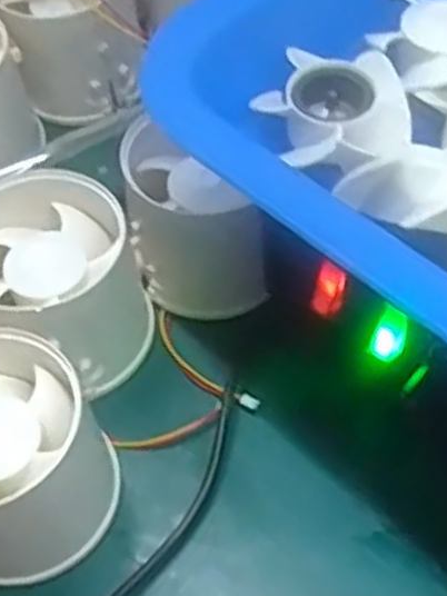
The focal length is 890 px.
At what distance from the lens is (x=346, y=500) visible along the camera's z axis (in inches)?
10.43

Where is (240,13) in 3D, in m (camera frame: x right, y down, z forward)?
(0.005, -0.079, 0.249)

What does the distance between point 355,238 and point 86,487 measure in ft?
0.397

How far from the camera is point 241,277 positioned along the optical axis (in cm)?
29.3

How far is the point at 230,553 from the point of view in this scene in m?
0.260

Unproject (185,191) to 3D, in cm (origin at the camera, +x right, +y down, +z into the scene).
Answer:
(-1.2, -3.4, 29.0)

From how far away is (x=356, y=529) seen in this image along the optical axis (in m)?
0.259

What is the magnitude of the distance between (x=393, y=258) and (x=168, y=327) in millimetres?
117

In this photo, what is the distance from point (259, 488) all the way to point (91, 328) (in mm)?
71

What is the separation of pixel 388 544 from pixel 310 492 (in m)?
0.028

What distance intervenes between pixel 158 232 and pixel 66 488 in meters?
0.084

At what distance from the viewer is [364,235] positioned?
0.208 meters

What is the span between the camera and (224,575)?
255 mm

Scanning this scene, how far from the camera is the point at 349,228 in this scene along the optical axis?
0.209 metres

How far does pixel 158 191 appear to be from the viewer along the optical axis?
28.8 centimetres

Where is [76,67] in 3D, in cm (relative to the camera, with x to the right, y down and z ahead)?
(-5.4, -8.5, 33.5)

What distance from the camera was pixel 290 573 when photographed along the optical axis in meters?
0.255

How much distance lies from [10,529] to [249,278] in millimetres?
106
